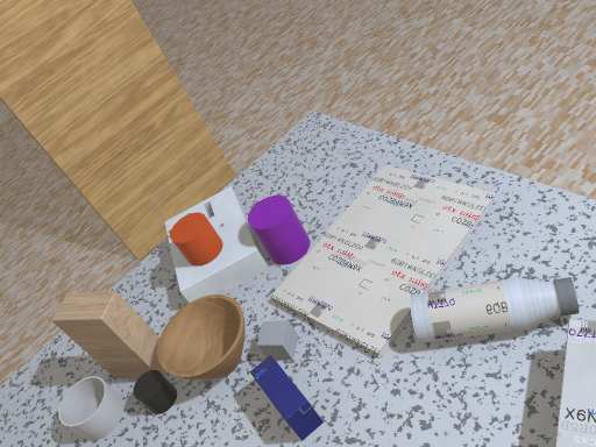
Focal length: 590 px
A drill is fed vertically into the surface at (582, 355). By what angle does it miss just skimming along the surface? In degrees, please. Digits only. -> 90
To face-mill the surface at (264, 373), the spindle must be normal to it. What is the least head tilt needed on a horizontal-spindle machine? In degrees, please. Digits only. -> 90
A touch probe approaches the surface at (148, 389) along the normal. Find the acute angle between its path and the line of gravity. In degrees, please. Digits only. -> 1
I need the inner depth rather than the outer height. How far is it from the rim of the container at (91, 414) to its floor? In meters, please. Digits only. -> 0.028
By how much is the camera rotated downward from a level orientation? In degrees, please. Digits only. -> 40
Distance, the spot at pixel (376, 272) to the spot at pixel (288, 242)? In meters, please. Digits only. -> 0.106
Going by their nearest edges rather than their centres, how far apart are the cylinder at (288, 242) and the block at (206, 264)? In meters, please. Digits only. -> 0.006
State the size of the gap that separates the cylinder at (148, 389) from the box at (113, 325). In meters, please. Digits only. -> 0.007
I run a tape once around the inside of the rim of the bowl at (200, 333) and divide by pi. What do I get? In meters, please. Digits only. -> 0.086
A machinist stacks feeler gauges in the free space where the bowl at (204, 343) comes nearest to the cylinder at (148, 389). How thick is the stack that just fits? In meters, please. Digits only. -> 0.014
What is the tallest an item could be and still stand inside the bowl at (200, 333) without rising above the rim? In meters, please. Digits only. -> 0.044
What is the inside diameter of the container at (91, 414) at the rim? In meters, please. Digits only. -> 0.050
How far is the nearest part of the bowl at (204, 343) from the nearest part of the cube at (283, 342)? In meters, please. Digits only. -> 0.013
